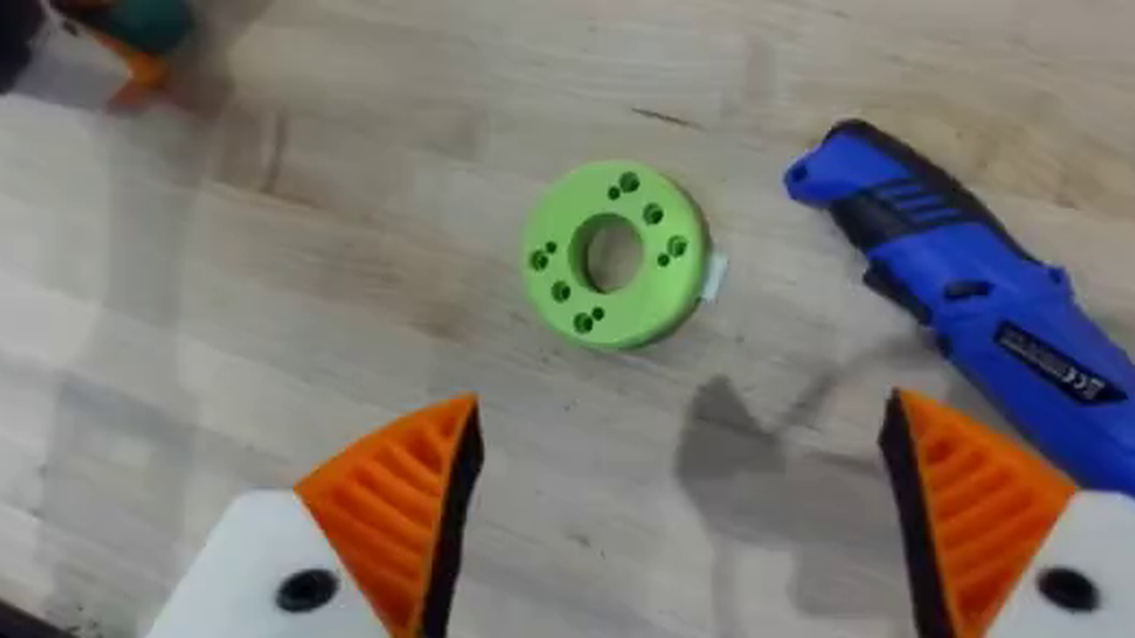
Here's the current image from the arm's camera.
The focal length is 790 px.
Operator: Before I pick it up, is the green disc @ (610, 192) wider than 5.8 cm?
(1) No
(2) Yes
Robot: (2) Yes
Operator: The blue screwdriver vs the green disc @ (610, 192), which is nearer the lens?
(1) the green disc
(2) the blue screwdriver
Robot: (2) the blue screwdriver
